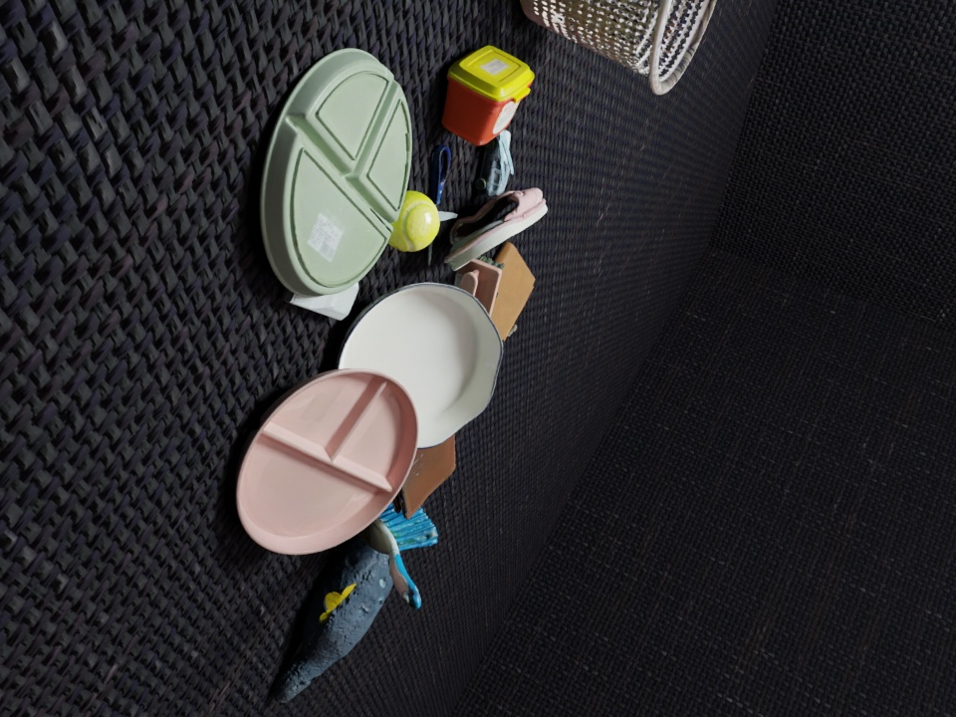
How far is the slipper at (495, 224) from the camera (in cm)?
117.4
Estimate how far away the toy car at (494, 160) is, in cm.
117.9
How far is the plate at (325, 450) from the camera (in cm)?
99.1
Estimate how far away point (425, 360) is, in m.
1.034
